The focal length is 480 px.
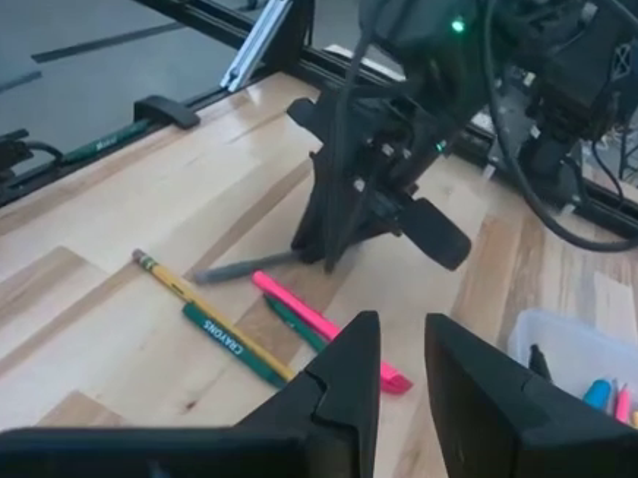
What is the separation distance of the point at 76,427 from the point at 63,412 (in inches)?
0.44

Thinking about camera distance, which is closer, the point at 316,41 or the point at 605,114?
the point at 605,114

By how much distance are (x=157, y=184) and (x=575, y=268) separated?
1.374 ft

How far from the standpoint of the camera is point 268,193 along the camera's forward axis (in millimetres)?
443

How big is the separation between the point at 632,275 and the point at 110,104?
2049 millimetres

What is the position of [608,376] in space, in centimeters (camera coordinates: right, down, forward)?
(23.0, 10.9, 35.6)

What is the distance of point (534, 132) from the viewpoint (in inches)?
22.24

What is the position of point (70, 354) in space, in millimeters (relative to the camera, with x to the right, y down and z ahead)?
(-141, 67, 283)

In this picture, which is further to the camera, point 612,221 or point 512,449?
point 612,221

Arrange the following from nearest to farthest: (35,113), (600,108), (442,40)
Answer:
(442,40) < (600,108) < (35,113)

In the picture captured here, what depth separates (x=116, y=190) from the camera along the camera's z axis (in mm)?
395

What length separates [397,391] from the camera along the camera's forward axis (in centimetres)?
30.9

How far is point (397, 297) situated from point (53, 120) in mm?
1884

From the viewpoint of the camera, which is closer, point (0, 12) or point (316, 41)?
point (316, 41)

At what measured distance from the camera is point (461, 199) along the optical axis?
522mm

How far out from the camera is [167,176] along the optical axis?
0.424 m

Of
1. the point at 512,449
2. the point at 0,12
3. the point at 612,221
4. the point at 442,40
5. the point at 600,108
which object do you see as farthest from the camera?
the point at 0,12

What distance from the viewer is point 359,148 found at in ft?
1.056

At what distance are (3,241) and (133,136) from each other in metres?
0.163

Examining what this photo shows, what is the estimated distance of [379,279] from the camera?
0.393 meters

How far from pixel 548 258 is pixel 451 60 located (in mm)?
281

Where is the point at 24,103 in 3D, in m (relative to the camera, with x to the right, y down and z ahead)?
(-1.113, -0.515, 1.899)

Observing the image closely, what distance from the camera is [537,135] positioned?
0.559m
